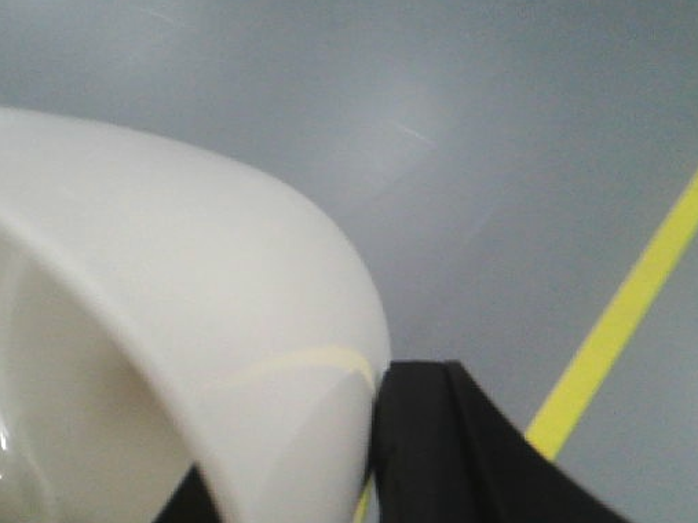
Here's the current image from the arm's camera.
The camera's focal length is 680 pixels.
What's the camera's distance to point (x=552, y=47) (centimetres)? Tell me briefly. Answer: The camera sees point (x=552, y=47) at a depth of 157.9 cm.
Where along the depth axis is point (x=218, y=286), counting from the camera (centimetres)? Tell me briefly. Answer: From where the picture was taken, point (x=218, y=286) is about 9.3 cm away.
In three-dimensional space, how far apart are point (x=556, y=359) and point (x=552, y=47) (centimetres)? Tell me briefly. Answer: The real-world distance between point (x=556, y=359) and point (x=552, y=47) is approximately 80.7 cm.
